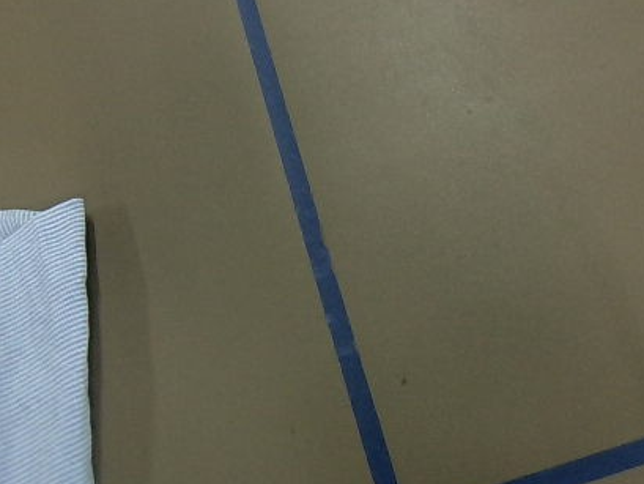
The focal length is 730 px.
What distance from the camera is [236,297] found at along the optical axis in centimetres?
35.1

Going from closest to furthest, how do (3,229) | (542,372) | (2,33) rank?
1. (542,372)
2. (3,229)
3. (2,33)

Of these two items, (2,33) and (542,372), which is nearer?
(542,372)

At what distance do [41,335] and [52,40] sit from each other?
0.548 ft

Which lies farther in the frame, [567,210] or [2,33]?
[2,33]

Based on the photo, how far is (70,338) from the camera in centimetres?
34.6

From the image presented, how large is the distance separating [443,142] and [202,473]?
189 mm

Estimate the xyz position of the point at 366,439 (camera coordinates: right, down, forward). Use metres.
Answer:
(0.019, 0.086, 0.323)

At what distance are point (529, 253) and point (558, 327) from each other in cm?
3.5

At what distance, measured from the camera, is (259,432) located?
33.3 centimetres

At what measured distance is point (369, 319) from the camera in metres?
0.334

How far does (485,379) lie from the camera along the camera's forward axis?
317 millimetres

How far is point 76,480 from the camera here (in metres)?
0.331

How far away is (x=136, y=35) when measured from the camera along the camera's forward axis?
398 mm

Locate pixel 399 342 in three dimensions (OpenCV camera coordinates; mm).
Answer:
(35, 45, 329)

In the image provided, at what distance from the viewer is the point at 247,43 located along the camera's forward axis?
0.382m

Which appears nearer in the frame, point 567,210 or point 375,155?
point 567,210

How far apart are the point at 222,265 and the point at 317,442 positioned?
0.310ft

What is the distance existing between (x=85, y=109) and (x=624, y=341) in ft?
0.960

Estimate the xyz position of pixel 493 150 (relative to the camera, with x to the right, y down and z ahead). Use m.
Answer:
(0.081, -0.043, 0.339)

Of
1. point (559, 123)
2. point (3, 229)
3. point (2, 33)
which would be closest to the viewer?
point (559, 123)

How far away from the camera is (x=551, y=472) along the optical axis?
0.993ft

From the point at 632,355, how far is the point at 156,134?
252mm
